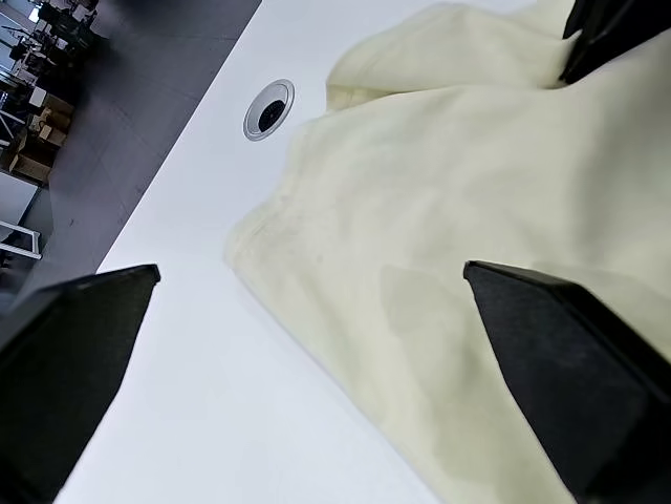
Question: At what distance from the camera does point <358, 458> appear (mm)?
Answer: 150 mm

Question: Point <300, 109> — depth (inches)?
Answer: 11.1 in

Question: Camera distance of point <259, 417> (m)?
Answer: 0.197 m

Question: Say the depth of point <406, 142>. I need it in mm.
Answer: 198 mm

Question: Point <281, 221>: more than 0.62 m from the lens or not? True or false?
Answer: false

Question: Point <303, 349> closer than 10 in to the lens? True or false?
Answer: true

